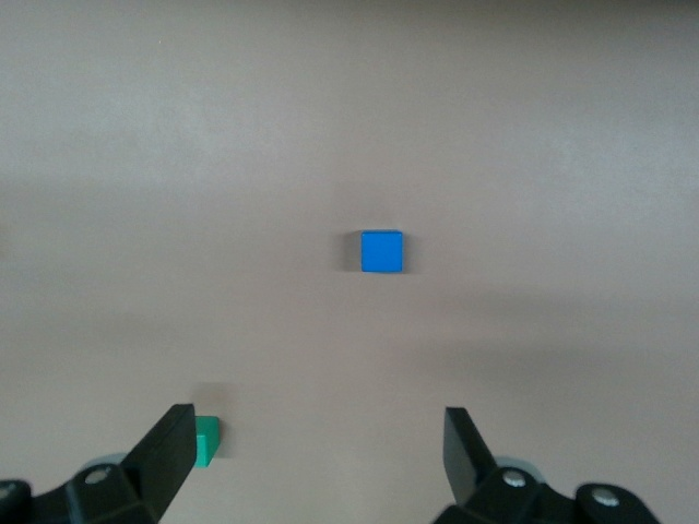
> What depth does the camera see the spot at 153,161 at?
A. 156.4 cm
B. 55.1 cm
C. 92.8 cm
B
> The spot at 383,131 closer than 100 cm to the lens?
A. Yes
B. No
A
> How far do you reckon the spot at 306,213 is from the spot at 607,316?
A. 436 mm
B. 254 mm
A
